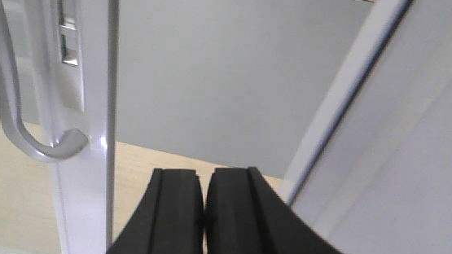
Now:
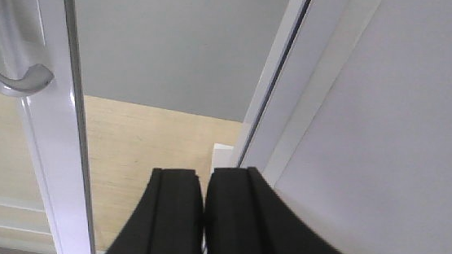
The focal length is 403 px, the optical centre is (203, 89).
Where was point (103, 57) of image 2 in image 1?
[131, 101]
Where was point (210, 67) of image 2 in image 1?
[238, 116]
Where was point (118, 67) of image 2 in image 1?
[146, 112]
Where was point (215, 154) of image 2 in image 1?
hidden
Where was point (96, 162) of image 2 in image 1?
[117, 210]
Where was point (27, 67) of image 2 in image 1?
[63, 131]
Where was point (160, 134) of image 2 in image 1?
hidden
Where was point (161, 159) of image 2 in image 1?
hidden
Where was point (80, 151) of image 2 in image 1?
[106, 214]
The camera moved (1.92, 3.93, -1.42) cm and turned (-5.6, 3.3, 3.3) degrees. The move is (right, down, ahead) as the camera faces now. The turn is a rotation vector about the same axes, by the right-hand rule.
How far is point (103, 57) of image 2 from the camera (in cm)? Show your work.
In image 1: (131, 101)
Lens distortion: small
Without the rotation = (131, 101) rotated by (5.6, -3.3, -3.3) degrees = (106, 66)
Disparity in y = 66 − 57 = 9 px, too small to triangulate
Estimated depth ≈ 164.9 cm
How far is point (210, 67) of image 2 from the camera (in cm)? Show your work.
In image 1: (238, 116)
Lens distortion: small
Without the rotation = (238, 116) rotated by (5.6, -3.3, -3.3) degrees = (215, 75)
Disparity in y = 75 − 67 = 8 px, too small to triangulate
Estimated depth ≈ 172.8 cm
